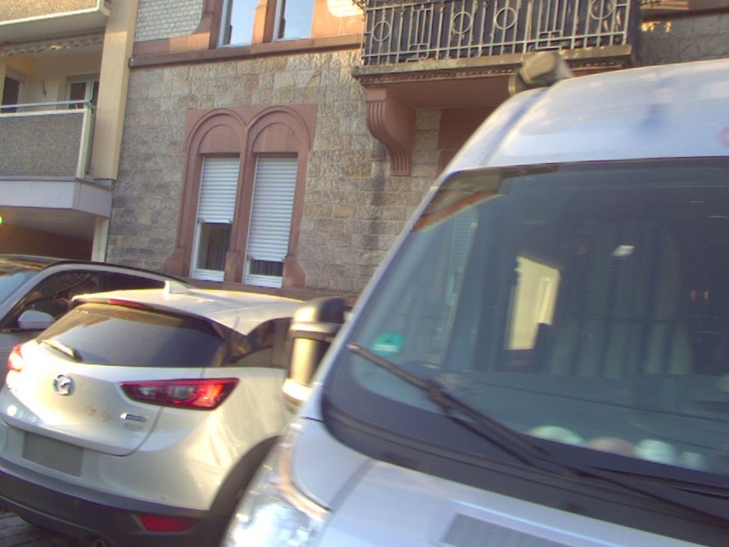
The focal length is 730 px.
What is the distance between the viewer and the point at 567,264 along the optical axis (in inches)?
158

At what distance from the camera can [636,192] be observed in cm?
198

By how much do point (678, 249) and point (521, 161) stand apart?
2.98 feet

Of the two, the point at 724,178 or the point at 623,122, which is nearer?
the point at 724,178

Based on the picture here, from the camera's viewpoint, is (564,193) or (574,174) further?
(564,193)

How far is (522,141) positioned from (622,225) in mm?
713

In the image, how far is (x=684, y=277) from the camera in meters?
2.63

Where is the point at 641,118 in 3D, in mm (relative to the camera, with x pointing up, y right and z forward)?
(415, 772, 2166)

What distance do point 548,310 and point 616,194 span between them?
1886 millimetres

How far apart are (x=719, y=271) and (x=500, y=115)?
4.06 meters

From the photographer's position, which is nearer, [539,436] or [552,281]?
[539,436]

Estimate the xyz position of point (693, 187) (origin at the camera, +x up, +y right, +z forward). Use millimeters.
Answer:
(200, 815, 1921)

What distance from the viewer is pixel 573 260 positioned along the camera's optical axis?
4.04 metres

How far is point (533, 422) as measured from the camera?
11.4ft

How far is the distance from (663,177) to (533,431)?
73.1 inches

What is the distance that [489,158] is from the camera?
224 cm

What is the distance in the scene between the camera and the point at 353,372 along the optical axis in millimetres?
1704

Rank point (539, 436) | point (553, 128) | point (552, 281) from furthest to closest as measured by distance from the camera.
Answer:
point (552, 281) > point (539, 436) > point (553, 128)

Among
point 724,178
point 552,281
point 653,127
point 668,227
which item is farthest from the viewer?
point 552,281

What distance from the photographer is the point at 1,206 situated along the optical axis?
458 inches

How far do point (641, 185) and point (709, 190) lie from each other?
18cm

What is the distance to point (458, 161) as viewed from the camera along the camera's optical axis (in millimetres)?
2227

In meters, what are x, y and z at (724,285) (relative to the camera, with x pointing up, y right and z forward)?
(-0.11, 2.74, 5.86)
